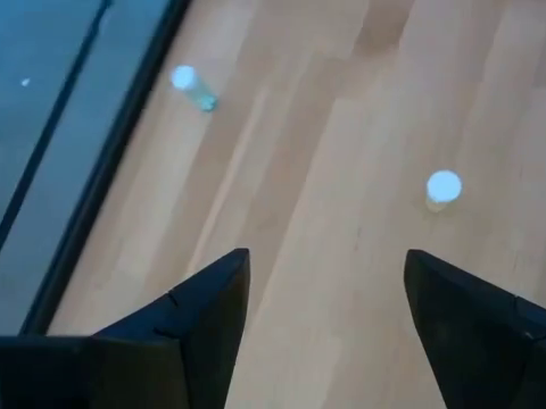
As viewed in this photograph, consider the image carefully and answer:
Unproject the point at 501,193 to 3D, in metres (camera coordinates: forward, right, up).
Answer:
(0.335, 0.216, 0.010)

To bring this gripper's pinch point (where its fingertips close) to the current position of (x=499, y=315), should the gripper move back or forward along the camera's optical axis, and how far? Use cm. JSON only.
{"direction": "back", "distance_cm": 4.1}

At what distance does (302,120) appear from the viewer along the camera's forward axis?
16.42 inches

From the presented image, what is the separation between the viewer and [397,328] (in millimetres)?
336

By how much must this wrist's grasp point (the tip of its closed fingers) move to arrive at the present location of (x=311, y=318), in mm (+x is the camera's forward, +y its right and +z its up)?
(255, 22, -94)

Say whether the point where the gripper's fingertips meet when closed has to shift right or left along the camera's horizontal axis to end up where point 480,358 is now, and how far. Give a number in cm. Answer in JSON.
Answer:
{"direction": "right", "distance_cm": 2.3}

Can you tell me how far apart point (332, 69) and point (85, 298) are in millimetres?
397

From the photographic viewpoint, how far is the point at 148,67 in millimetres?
486

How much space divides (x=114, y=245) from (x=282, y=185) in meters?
0.220

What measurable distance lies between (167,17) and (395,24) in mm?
298

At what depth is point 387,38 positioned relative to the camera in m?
0.409

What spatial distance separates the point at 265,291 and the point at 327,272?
2.67 inches

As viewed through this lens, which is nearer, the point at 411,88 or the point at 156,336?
the point at 156,336

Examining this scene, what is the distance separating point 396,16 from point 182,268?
376 mm

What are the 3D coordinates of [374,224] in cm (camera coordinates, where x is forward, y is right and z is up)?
(36.5, 10.3, -2.0)

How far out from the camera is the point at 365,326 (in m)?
0.346

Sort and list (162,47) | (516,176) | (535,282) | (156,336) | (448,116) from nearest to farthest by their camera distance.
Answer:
(156,336), (535,282), (516,176), (448,116), (162,47)

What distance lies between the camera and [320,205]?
388mm

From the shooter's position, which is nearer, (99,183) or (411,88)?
(411,88)

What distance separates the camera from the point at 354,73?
16.17 inches

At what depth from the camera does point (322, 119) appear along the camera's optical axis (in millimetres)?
410

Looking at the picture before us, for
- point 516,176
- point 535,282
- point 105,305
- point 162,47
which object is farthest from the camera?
point 162,47

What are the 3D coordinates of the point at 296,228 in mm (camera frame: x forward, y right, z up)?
(390, 25, -26)

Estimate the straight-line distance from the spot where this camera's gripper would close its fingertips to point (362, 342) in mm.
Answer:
269

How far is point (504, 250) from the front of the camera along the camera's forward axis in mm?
323

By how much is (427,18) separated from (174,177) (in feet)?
1.122

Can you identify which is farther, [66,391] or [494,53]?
[494,53]
